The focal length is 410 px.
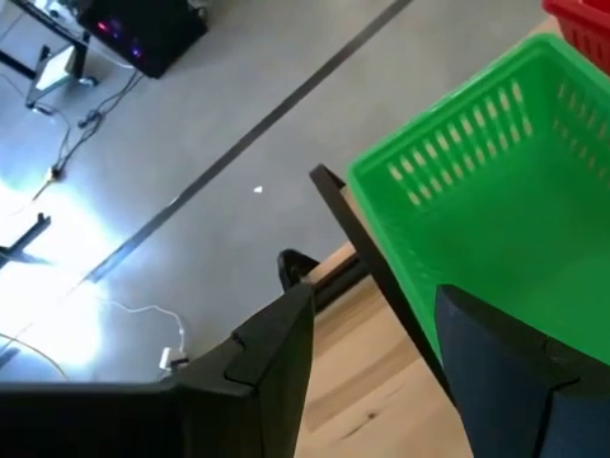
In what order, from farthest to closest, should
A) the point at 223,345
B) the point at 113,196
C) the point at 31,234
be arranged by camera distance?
the point at 31,234 > the point at 113,196 > the point at 223,345

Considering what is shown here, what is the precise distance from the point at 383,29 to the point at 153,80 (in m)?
1.556

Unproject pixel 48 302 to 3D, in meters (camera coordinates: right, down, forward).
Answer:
(-1.399, 0.403, 2.385)

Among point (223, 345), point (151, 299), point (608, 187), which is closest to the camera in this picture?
point (223, 345)

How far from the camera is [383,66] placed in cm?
166.7

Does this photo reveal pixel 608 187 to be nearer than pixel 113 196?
Yes

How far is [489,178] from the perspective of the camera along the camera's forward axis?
8.68 inches

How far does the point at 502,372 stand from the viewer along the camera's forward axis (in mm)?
68

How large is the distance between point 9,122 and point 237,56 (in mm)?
2433

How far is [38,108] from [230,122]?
2.148 meters

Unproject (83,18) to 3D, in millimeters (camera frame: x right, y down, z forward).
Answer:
(-1175, -1122, 2308)

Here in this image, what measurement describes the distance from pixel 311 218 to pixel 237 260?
374mm

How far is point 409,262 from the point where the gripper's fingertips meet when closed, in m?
0.082

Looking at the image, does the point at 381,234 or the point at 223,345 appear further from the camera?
the point at 381,234

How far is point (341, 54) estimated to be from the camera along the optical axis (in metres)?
1.830

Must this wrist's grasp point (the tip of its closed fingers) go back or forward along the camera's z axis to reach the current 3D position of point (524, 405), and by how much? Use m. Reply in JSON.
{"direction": "back", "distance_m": 0.046}

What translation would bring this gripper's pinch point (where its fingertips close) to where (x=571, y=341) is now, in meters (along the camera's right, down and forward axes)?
(0.101, 0.031, 0.068)

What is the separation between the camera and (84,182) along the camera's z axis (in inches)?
104.20

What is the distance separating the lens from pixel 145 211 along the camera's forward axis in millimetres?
2201

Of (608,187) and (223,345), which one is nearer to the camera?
(223,345)

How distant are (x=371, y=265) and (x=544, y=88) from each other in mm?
125

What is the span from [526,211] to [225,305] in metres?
1.559

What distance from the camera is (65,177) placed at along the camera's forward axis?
279.1cm

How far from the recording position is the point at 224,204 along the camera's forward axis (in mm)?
1890

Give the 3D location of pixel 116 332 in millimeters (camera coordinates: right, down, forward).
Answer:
(-868, 481, 1985)

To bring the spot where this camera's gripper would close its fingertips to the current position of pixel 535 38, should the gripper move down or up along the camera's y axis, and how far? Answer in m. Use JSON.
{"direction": "up", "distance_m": 0.107}

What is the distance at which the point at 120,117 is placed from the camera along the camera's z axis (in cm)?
270.2
